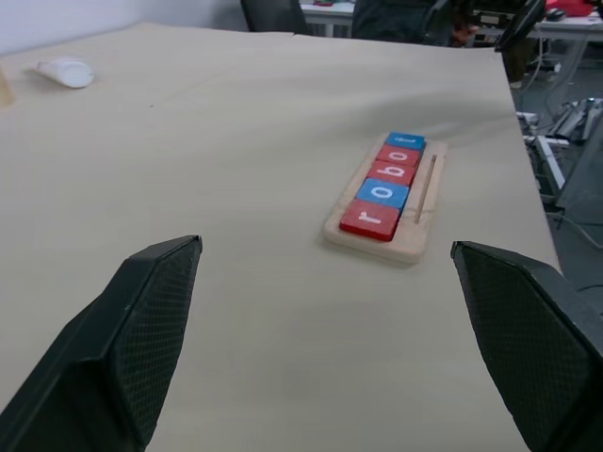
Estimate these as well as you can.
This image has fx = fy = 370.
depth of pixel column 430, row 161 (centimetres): 29
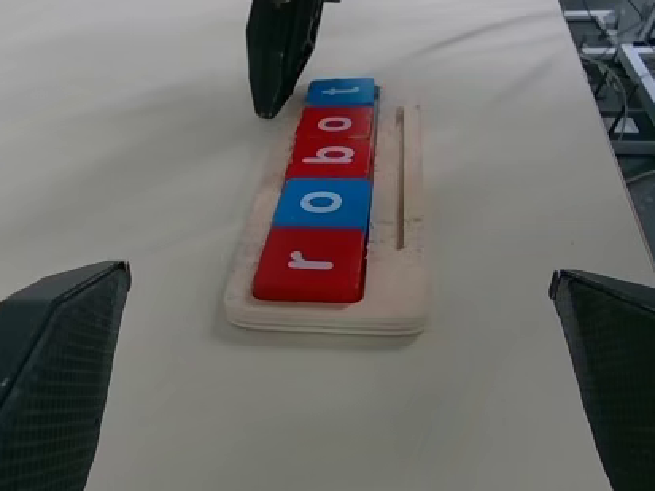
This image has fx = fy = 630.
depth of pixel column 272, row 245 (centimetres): 19
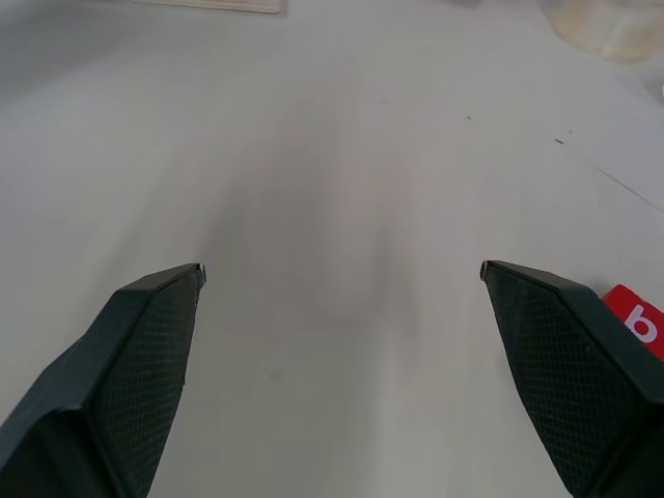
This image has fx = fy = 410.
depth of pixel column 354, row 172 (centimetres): 25
